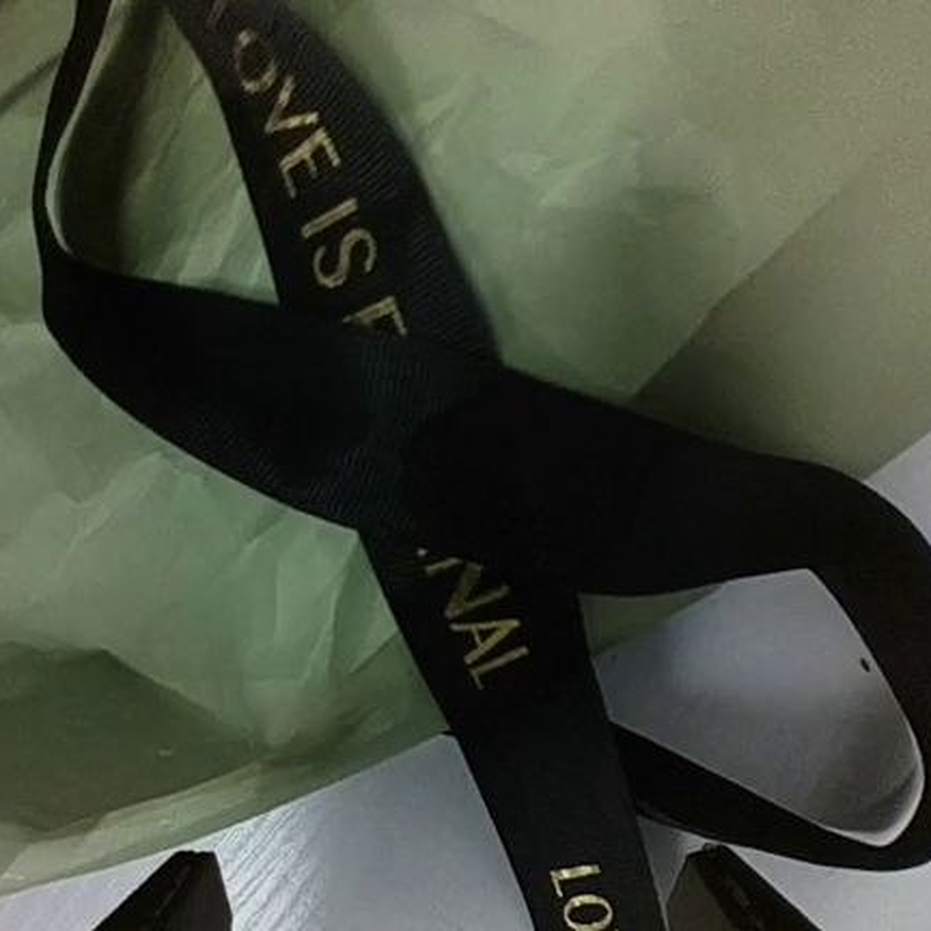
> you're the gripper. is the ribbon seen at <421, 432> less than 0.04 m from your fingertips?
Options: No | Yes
No
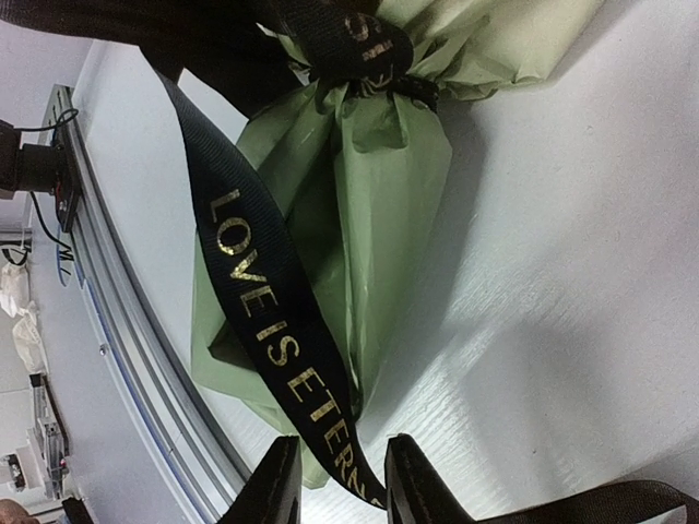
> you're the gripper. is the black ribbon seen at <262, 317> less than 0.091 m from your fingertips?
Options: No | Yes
Yes
